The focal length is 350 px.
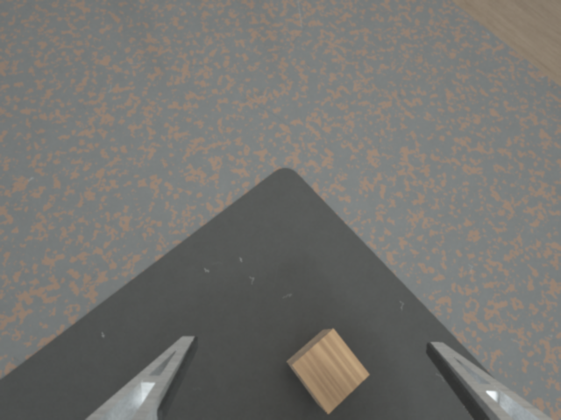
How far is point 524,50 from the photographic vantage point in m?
1.180

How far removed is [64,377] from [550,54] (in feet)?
5.102

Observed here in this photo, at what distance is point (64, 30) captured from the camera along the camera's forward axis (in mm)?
297

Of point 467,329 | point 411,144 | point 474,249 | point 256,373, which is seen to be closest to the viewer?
point 256,373

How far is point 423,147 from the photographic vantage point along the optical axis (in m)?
0.286

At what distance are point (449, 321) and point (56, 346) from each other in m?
0.254

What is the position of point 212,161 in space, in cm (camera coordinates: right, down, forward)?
(-5.2, -3.7, 26.6)

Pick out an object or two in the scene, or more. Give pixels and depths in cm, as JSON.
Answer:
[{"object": "cube", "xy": [328, 369], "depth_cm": 19.4}]

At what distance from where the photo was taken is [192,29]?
0.309m

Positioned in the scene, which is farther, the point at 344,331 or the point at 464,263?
the point at 464,263

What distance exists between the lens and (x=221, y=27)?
1.024 ft

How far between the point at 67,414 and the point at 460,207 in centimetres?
29.6

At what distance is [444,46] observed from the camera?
326 mm

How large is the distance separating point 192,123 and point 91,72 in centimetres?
9.5

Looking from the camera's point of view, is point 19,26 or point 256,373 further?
point 19,26

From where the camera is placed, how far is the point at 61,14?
0.992 ft

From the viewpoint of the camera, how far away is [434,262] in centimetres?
25.3

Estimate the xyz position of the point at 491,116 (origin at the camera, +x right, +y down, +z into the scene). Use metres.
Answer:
(0.182, -0.081, 0.303)
